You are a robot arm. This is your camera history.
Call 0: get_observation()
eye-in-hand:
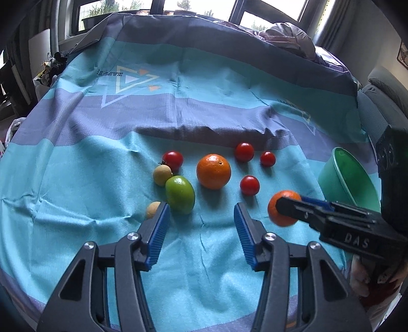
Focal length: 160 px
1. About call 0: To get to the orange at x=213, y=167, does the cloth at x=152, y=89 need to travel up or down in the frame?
Down.
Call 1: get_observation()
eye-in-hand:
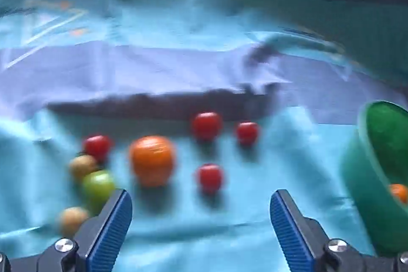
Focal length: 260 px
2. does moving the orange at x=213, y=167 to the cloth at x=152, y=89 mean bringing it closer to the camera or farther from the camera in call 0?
Farther.
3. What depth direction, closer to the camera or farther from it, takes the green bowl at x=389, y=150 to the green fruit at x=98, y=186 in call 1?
Closer.
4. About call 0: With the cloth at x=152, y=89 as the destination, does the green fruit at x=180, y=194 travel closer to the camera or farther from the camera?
Farther.
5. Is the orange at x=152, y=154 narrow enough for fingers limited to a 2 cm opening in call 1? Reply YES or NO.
NO.
